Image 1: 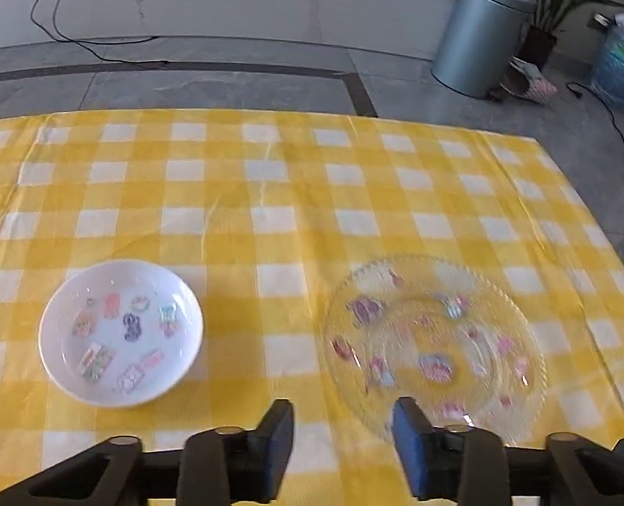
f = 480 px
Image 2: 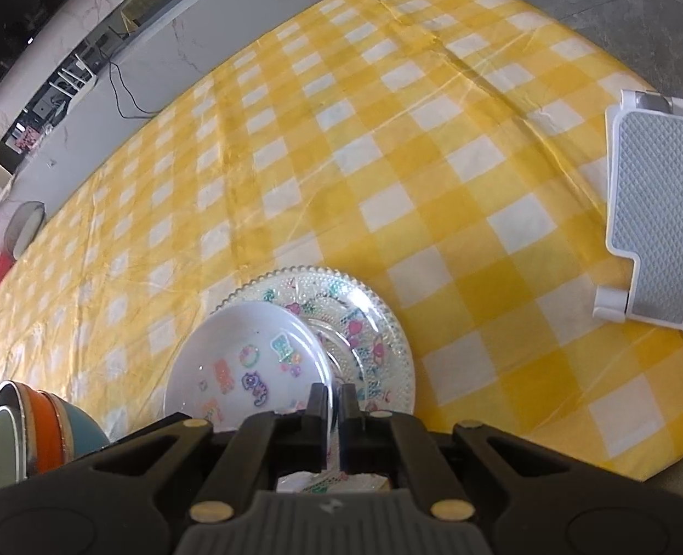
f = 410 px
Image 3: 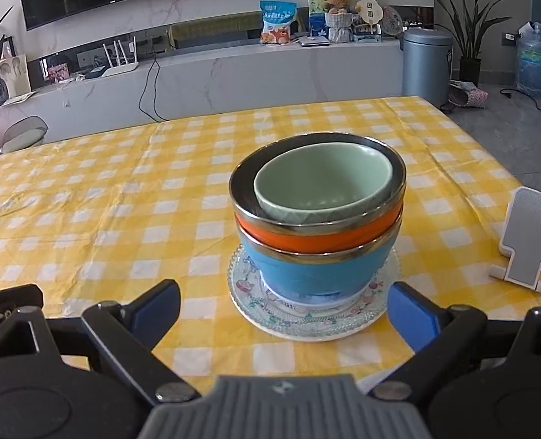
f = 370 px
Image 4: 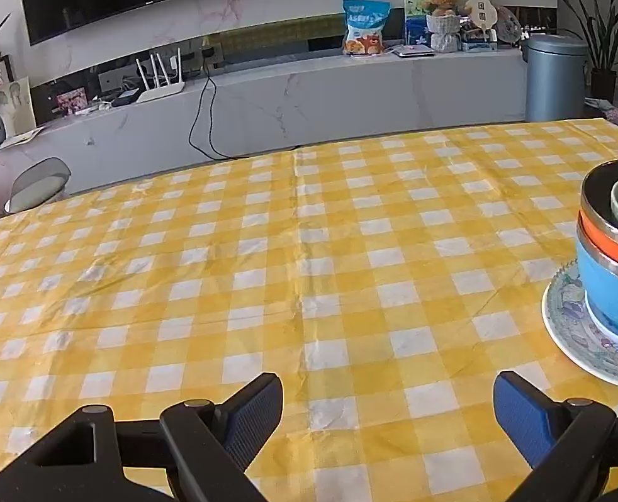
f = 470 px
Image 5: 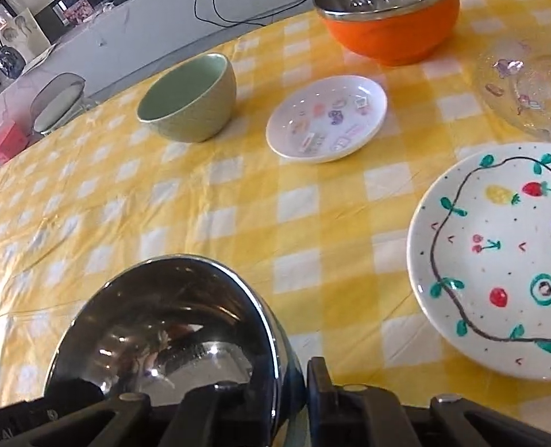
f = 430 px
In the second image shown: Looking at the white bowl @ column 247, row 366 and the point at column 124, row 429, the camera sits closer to the white bowl @ column 247, row 366.
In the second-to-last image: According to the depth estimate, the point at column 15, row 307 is 0.45 meters from the camera.
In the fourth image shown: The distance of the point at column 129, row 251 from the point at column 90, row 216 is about 0.16 meters.
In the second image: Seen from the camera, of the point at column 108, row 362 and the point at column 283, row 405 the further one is the point at column 108, row 362.
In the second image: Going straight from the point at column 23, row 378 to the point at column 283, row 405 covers 0.45 meters.
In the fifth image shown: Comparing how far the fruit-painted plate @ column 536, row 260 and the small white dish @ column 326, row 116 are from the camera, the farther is the small white dish.
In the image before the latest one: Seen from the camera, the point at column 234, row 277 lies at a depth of 0.43 meters.
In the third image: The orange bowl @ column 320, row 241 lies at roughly 0.22 meters from the camera.
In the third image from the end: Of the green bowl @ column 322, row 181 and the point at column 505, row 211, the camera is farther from the point at column 505, row 211.
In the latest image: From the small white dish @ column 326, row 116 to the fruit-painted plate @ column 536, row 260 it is 0.20 meters.
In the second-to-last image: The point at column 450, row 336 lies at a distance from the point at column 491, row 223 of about 0.17 meters.
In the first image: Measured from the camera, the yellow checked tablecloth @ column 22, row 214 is 0.31 meters away.
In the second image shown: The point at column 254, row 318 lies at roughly 0.18 meters from the camera.
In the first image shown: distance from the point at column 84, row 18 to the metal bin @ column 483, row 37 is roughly 1.24 meters
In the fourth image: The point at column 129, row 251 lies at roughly 0.51 meters from the camera.
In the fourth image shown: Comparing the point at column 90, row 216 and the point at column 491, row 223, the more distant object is the point at column 90, row 216.
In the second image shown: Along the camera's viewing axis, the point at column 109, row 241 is 0.40 meters out.
